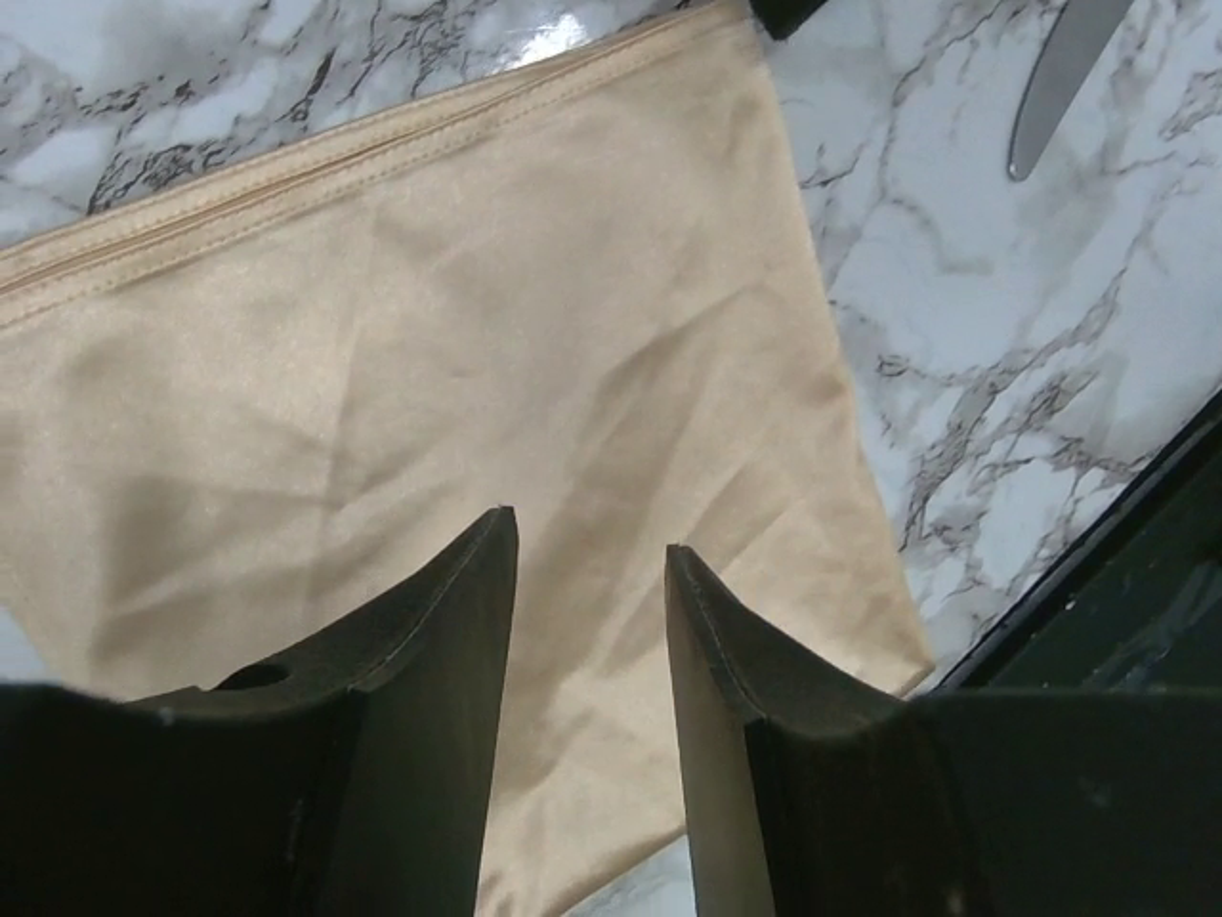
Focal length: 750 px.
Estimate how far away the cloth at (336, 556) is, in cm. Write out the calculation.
True size ≈ 25.4 cm
Edges: (45, 655), (849, 385)
Size in the image = sqrt((849 - 45)^2 + (655 - 385)^2) = 848 px
Distance = focal length * true size / size in the image = 750 * 25.4 / 848 = 22.5 cm
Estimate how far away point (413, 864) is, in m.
0.083
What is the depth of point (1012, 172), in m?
0.266
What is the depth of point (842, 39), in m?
0.236
